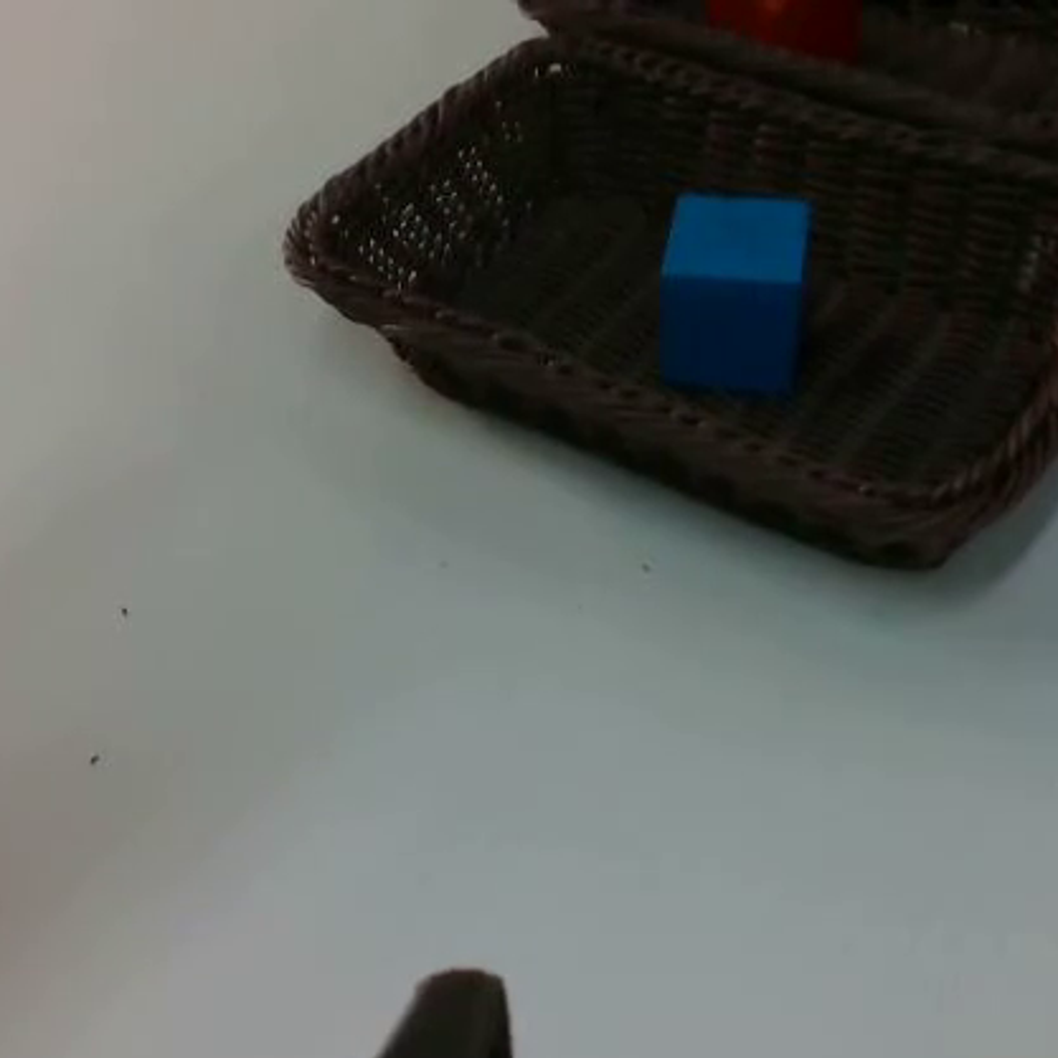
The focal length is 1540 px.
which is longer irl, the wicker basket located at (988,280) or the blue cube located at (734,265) wicker basket
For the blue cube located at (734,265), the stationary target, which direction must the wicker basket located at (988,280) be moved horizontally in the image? left
